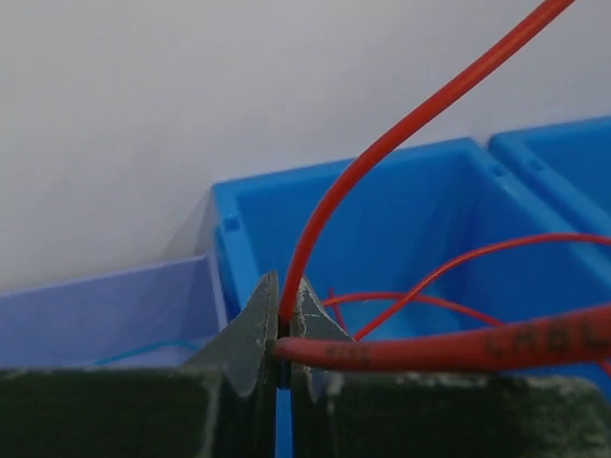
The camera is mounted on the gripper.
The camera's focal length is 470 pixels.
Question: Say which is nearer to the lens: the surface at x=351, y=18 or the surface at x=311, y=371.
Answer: The surface at x=311, y=371, it seems.

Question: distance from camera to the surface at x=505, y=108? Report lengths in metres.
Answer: It's about 0.269 meters away.

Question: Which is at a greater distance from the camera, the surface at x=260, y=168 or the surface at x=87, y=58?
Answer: the surface at x=260, y=168

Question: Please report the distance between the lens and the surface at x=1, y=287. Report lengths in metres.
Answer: Depth: 0.254 meters.

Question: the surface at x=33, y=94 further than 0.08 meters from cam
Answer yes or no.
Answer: yes

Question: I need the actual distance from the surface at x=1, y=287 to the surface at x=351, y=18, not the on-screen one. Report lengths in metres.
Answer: Just about 0.231 meters.

